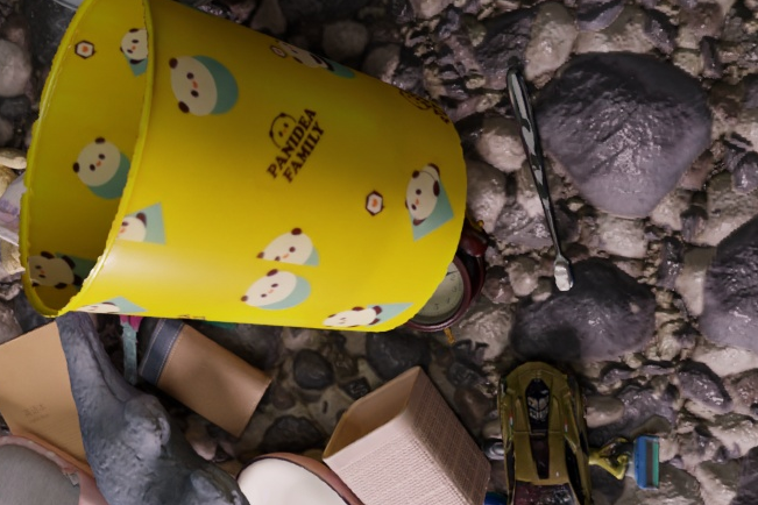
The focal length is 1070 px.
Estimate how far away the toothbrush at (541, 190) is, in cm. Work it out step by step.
Edge pixels: (512, 67), (568, 290)
Real span across the line of sight ~ 17.9 cm
Span in pixels = sqrt((568 - 512)**2 + (290 - 67)**2) = 230 px
Depth = focal length * real span / span in pixels = 1070 * 17.9 / 230 = 83.3 cm
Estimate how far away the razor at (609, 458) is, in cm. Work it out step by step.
Edge pixels: (484, 454), (659, 454)
Real span across the line of sight ~ 14.4 cm
Span in pixels = 659 - 484 = 175 px
Depth = focal length * real span / span in pixels = 1070 * 14.4 / 175 = 88.0 cm
